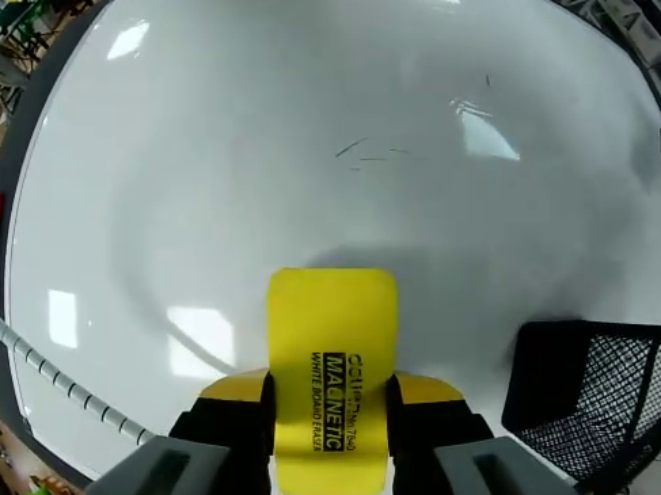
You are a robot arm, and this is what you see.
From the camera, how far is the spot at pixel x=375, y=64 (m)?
0.17m

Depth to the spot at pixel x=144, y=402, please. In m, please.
0.14m

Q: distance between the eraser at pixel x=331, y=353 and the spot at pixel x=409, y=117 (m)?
0.14m

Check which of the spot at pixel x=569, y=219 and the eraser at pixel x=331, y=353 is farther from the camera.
the spot at pixel x=569, y=219

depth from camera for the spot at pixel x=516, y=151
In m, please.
0.16m

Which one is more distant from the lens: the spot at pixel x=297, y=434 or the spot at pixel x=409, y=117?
the spot at pixel x=409, y=117

